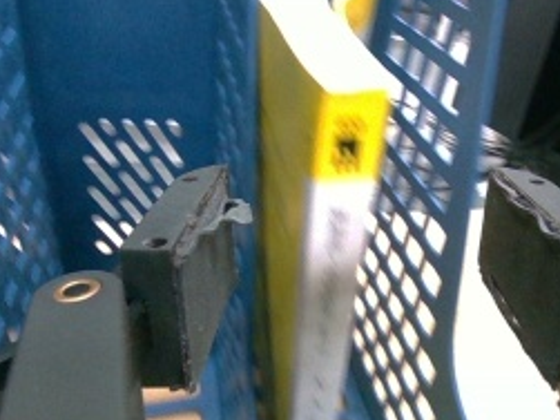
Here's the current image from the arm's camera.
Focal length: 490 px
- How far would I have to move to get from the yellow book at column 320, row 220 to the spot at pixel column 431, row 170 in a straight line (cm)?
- Roughly 11.1 centimeters in a straight line.
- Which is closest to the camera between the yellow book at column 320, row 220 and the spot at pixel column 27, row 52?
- The yellow book at column 320, row 220 is closer to the camera.
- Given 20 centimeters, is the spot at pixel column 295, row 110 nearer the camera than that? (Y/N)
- Y
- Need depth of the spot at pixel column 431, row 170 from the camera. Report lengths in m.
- Around 0.199 meters.
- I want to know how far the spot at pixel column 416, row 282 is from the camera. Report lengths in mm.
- Roughly 215 millimeters from the viewpoint.
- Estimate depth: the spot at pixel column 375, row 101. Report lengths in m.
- Approximately 0.092 meters.
